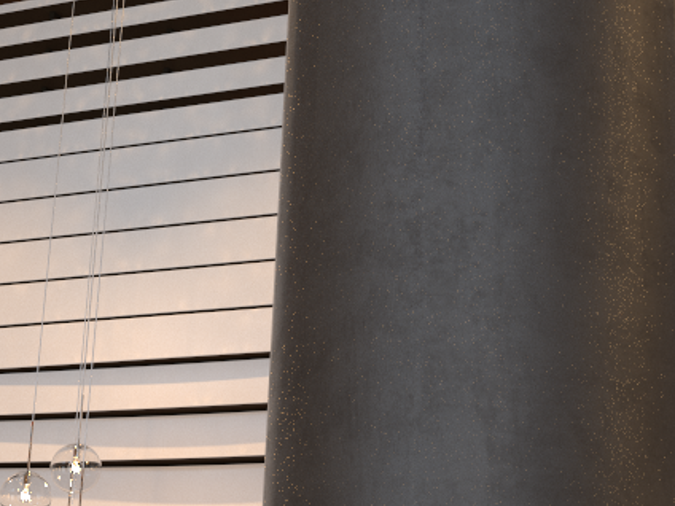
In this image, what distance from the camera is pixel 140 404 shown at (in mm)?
5338

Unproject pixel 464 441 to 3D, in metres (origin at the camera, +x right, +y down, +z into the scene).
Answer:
(0.09, 0.14, 1.02)

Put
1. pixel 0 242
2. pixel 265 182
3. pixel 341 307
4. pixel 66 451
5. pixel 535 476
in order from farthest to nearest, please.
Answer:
1. pixel 0 242
2. pixel 265 182
3. pixel 66 451
4. pixel 341 307
5. pixel 535 476

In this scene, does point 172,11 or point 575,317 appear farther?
point 172,11

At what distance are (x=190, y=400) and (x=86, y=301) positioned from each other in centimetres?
56

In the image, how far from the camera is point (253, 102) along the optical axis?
5.51 metres

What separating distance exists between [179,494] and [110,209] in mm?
1166

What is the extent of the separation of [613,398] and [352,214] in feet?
0.82

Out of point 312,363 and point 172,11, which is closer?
point 312,363

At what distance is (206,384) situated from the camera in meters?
5.26

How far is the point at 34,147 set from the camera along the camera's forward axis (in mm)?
5850

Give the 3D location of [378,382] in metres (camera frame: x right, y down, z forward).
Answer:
(0.03, 0.10, 1.06)

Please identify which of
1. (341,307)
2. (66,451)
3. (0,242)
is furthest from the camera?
(0,242)

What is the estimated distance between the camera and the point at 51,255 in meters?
5.64

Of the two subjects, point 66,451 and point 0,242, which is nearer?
point 66,451

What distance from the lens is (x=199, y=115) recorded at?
5.59m

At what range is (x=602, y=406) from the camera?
1042 millimetres

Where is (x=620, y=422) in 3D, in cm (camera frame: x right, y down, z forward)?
(21, 13, 105)

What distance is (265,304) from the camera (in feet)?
17.1

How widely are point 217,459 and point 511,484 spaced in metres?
4.38

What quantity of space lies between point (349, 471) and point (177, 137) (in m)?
4.63

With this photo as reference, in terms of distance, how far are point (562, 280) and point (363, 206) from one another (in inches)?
6.7

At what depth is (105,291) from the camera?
549cm
